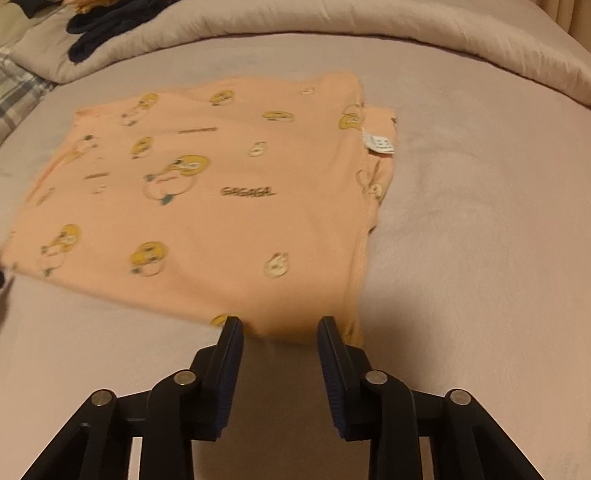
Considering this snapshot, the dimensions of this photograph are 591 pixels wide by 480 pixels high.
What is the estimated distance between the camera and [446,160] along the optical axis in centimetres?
17.9

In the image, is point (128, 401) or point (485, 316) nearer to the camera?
point (128, 401)

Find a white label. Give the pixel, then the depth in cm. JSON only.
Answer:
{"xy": [381, 143], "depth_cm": 18.0}

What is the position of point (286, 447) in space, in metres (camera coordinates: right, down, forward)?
(-0.003, 0.088, 0.099)

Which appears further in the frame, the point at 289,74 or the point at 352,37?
the point at 352,37

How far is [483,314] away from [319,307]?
8.9 centimetres

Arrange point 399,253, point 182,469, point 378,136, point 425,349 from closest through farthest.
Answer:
point 182,469, point 425,349, point 399,253, point 378,136

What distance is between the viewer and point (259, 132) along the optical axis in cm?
18.7

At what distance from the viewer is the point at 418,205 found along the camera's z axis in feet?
0.523

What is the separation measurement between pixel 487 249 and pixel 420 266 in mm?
46

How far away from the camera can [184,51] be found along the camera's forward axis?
36.2cm

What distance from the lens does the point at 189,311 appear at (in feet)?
0.434

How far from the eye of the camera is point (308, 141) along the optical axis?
17.6 cm

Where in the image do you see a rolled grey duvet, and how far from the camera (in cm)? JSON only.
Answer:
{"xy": [376, 19], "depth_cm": 28.5}

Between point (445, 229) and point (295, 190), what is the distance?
0.291ft

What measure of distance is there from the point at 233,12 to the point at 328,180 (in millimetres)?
373

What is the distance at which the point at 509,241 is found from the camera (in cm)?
14.1

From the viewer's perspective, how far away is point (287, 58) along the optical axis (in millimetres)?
289

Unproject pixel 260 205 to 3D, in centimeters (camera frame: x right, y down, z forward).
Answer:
(-1.8, -1.8, 15.2)
